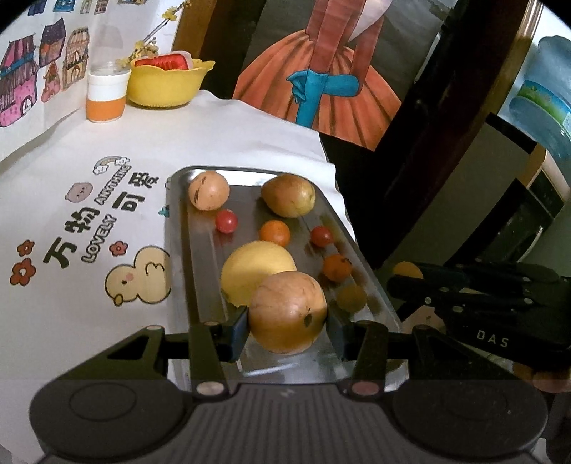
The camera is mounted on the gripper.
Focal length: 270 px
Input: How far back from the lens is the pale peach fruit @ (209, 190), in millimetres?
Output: About 273 mm.
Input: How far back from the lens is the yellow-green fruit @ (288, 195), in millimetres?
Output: About 296 mm.
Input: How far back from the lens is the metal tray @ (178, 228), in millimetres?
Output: About 242 mm.
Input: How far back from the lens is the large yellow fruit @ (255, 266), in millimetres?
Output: About 192 mm.
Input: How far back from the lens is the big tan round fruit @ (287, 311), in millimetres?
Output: About 132 mm.
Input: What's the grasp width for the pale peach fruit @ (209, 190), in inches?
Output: I'd say 1.8 in.
